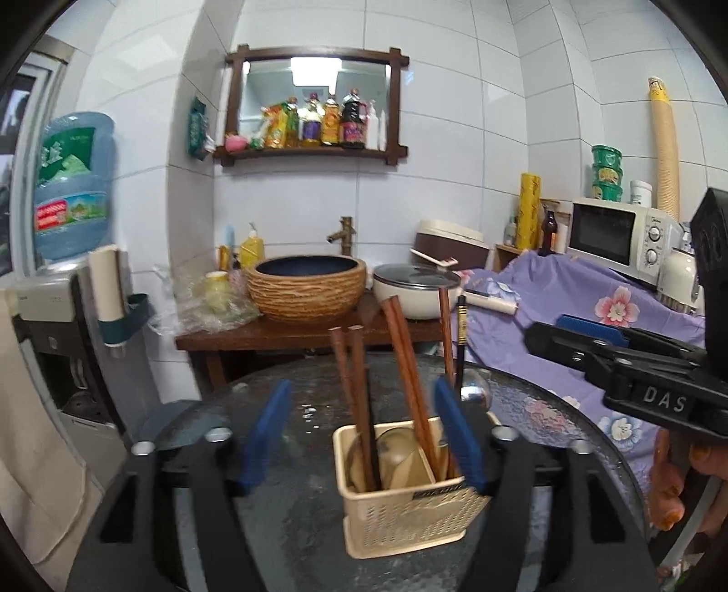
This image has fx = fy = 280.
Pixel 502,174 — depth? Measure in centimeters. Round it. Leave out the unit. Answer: 115
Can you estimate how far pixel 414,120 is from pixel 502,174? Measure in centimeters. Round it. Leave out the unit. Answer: 51
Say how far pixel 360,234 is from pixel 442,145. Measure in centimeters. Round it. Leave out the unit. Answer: 56
